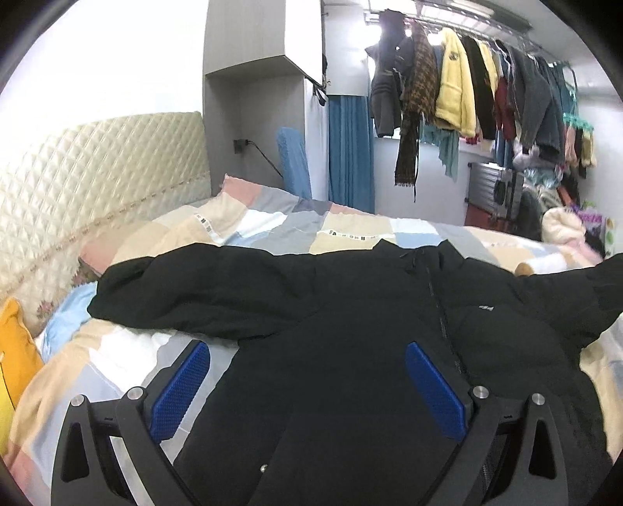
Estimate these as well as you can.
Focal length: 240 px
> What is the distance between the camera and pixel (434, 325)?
32.1 cm
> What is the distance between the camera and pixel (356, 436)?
18.5 cm
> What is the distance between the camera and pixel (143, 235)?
54.9 cm
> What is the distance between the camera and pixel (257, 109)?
121.3 cm
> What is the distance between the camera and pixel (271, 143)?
130.5 cm
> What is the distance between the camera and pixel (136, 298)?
36.3 cm
